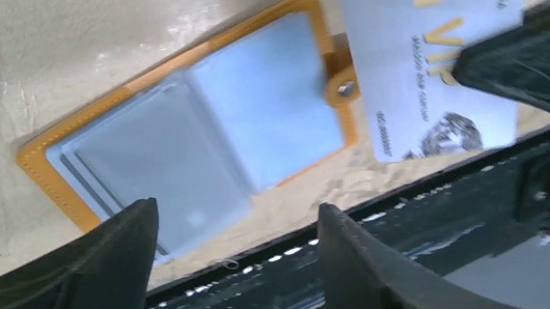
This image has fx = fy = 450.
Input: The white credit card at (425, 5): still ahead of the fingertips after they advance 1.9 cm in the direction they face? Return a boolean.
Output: true
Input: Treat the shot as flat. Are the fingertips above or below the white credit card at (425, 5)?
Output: below
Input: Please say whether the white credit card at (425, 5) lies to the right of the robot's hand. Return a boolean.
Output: true
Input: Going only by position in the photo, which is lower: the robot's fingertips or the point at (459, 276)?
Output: the point at (459, 276)
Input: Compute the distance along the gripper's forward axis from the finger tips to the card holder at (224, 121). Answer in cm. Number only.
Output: 7.7
